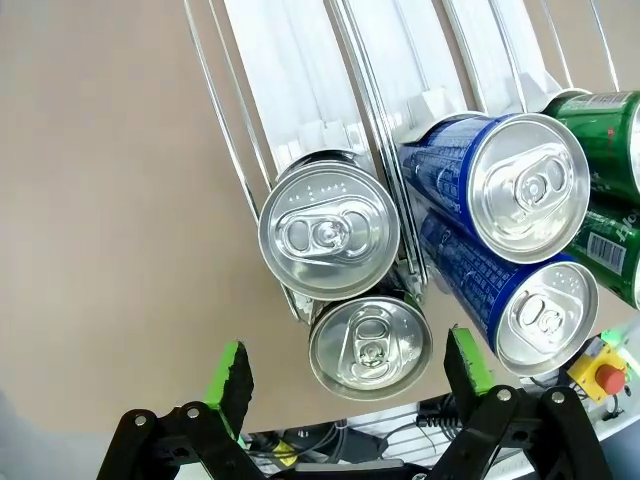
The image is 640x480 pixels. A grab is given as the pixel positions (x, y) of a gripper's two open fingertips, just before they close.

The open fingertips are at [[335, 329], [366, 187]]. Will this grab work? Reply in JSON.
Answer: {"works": false, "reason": "too_narrow"}

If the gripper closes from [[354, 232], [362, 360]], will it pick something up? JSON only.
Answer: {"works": false, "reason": "too_narrow"}

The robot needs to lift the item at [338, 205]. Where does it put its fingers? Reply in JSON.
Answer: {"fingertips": [[282, 292], [416, 248]]}

